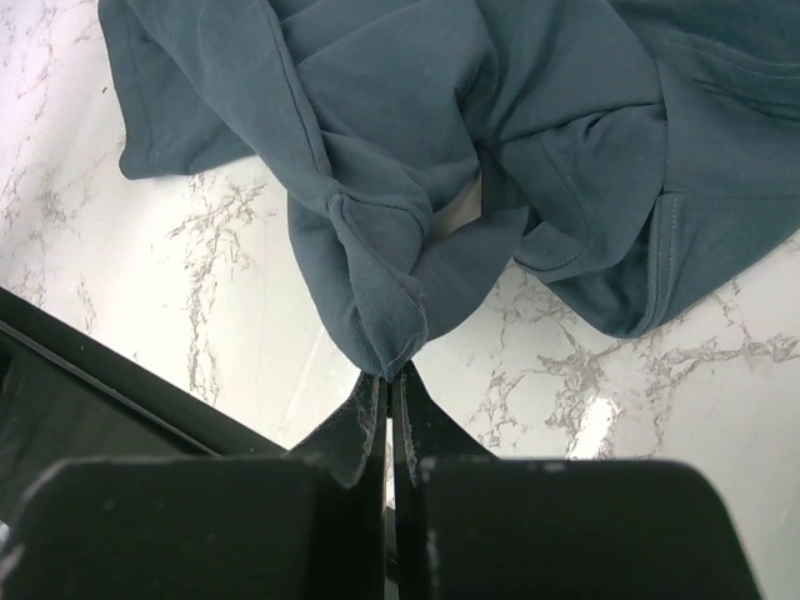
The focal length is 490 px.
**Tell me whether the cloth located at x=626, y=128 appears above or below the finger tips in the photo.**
above

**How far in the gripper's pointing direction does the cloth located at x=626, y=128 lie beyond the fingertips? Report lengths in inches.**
5.0

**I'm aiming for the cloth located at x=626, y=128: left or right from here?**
right

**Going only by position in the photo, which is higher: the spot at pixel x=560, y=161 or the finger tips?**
the spot at pixel x=560, y=161

